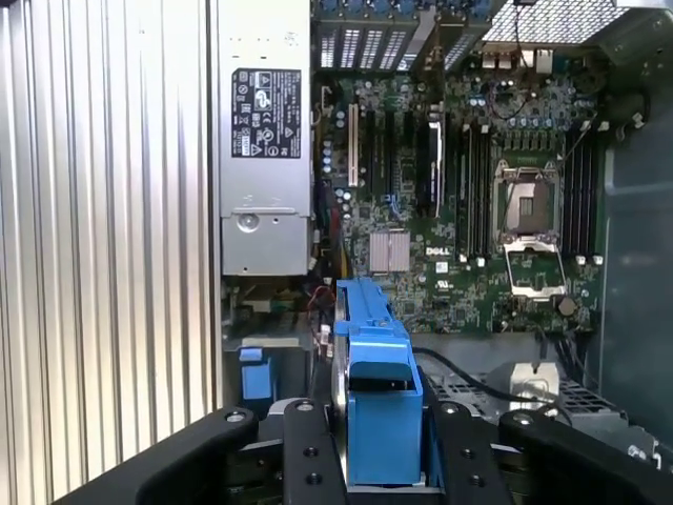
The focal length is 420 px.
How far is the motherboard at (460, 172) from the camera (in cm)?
46.1
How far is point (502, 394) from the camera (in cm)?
39.5
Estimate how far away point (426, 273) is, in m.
0.459
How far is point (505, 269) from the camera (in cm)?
46.4
